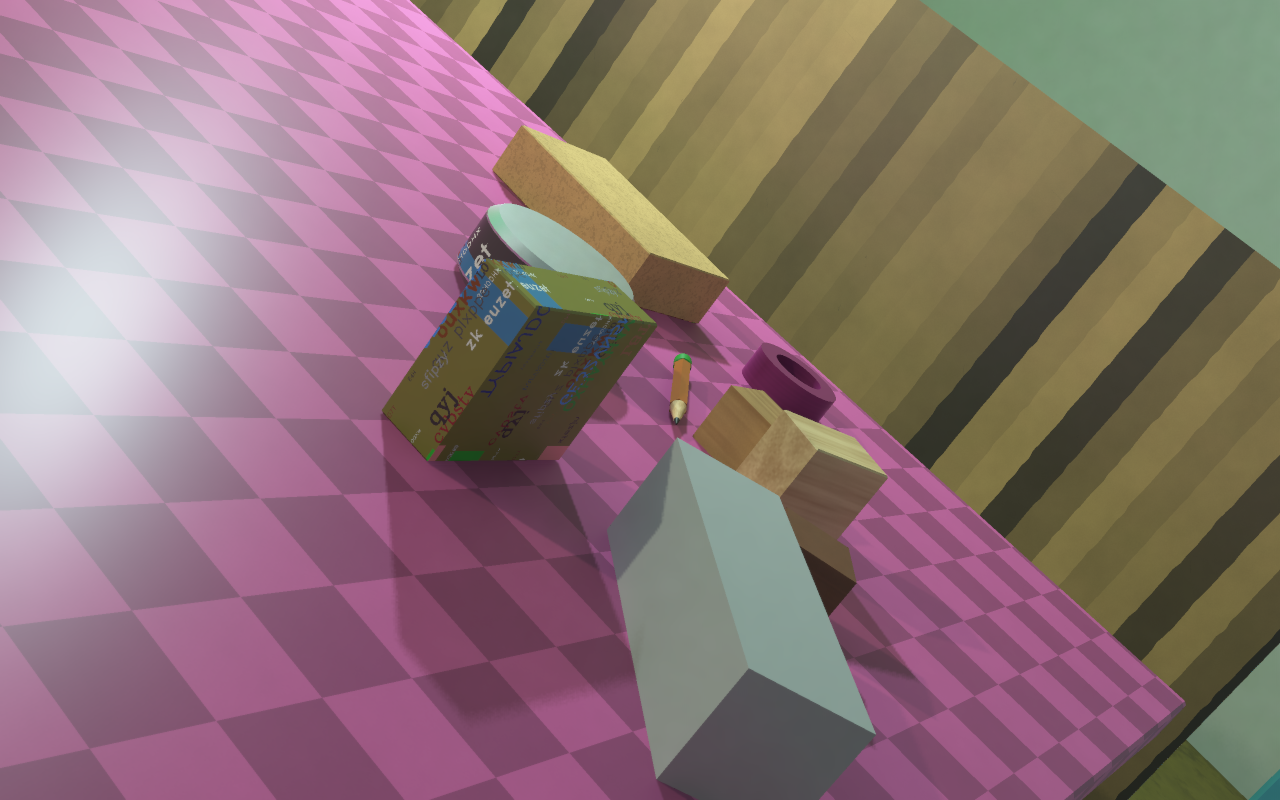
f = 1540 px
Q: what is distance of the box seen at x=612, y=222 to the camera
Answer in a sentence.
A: The camera is separated from the box seen at x=612, y=222 by 863 millimeters.
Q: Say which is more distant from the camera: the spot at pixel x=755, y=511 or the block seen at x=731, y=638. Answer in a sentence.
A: Given the spot at pixel x=755, y=511 and the block seen at x=731, y=638, the farther one from the lens is the spot at pixel x=755, y=511.
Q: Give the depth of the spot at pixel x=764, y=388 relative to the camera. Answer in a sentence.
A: The depth at the spot at pixel x=764, y=388 is 875 millimeters.
